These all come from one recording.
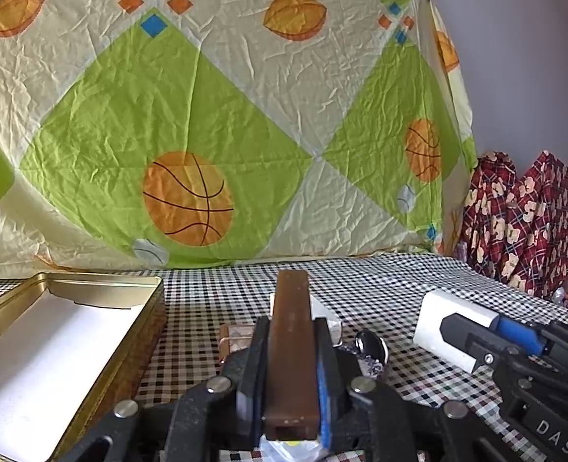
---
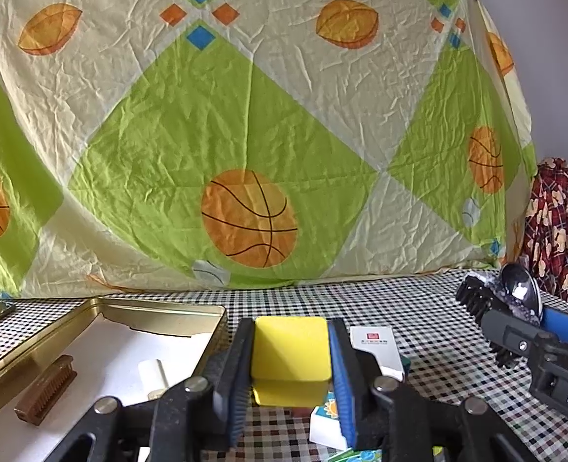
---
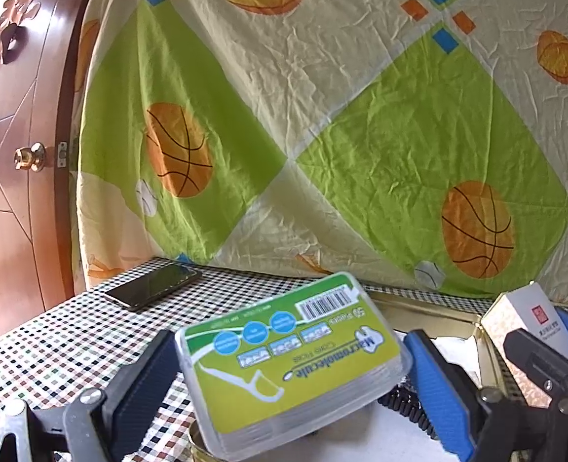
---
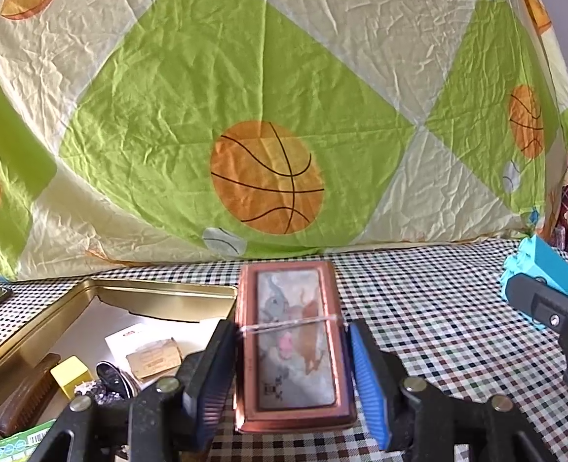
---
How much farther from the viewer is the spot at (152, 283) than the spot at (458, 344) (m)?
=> Around 0.044 m, I think.
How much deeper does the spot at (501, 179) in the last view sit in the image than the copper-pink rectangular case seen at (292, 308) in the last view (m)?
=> 0.357 m behind.
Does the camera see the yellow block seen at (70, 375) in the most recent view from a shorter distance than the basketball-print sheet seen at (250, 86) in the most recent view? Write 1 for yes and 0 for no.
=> 1
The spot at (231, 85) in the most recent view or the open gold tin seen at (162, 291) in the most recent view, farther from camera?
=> I'd go with the spot at (231, 85) in the most recent view.
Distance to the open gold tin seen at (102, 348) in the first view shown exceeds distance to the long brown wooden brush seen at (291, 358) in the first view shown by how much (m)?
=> Approximately 0.158 m.
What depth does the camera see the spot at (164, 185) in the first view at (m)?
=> Estimated at 0.458 m.
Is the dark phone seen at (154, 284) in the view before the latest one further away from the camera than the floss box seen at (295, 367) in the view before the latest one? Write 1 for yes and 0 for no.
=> 1
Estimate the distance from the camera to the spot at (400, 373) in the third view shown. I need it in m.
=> Around 0.093 m.
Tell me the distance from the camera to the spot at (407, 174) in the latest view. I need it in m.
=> Somewhere near 0.439 m.
